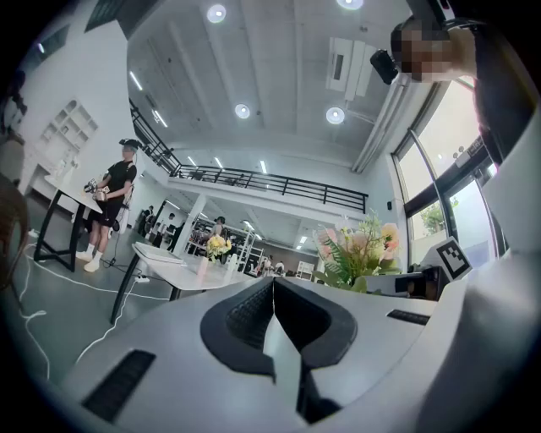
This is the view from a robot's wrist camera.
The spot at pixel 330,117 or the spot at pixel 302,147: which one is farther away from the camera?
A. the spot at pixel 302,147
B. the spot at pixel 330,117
A.
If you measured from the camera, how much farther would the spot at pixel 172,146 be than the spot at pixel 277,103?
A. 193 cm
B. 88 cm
A.
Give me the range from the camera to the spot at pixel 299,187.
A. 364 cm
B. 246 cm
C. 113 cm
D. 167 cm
A.
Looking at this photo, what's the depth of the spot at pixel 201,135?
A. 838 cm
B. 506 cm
B.
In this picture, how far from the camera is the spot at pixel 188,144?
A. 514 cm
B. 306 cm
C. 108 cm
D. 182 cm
A.
